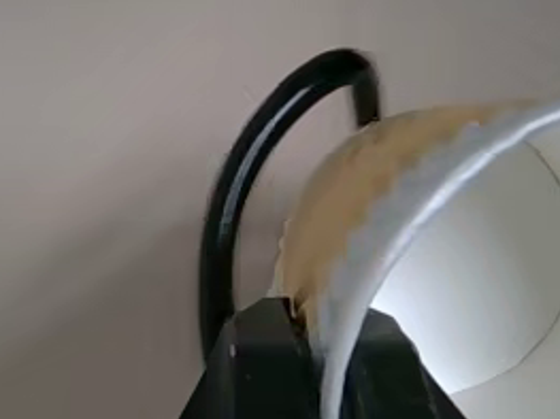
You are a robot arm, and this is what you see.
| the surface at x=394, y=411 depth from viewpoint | 6.8 centimeters |
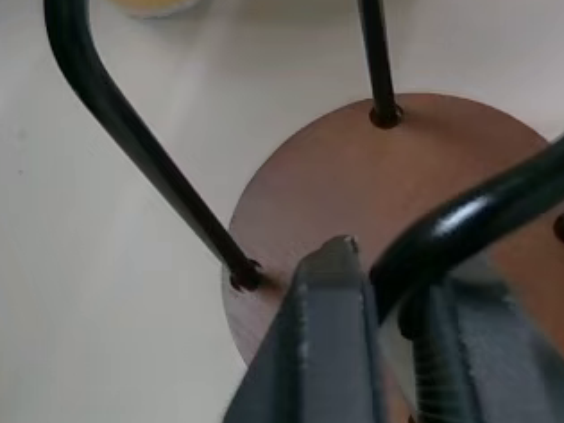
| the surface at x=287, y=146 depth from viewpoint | 21.5 centimeters |
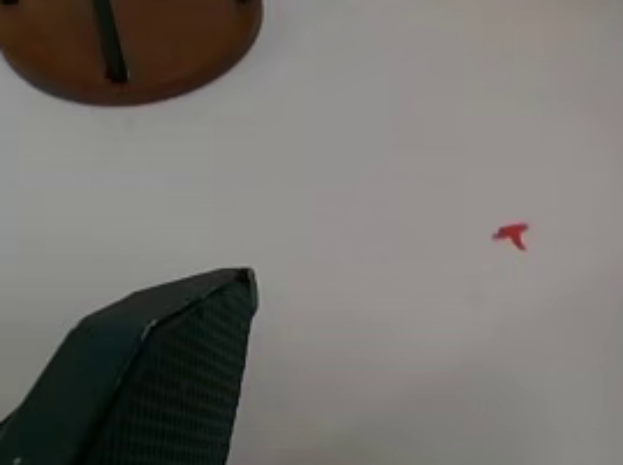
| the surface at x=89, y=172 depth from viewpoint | 34.2 centimeters |
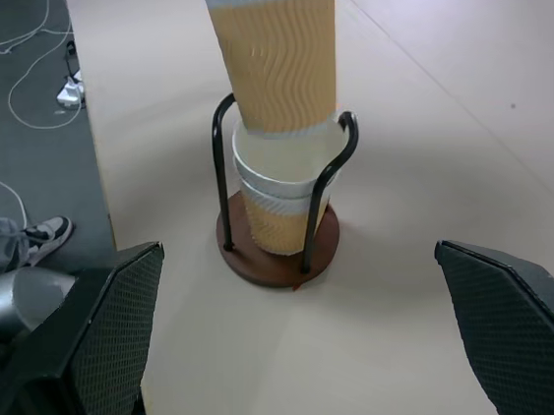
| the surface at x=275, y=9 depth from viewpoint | 16.5 centimeters |
